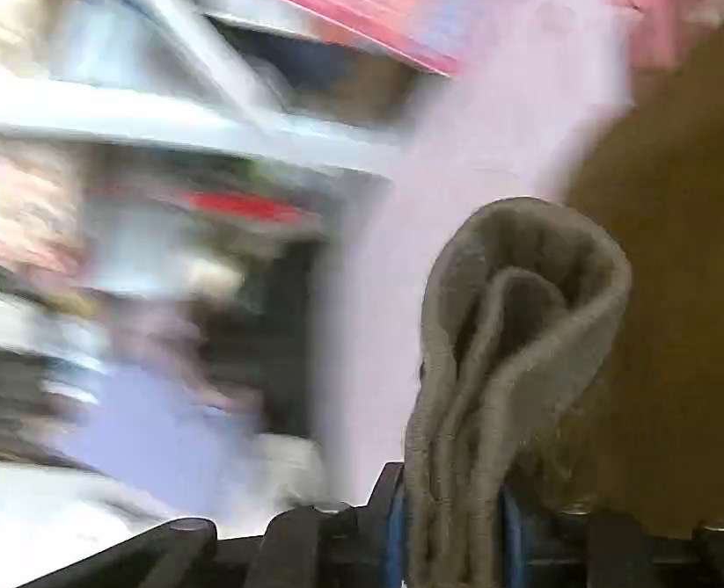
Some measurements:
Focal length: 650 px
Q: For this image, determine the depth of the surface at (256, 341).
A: Approximately 74.0 centimeters
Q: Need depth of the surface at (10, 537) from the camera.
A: Approximately 225.9 centimeters
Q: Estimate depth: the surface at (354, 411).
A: Approximately 58.4 centimeters
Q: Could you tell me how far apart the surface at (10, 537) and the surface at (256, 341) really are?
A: Approximately 221.0 centimeters
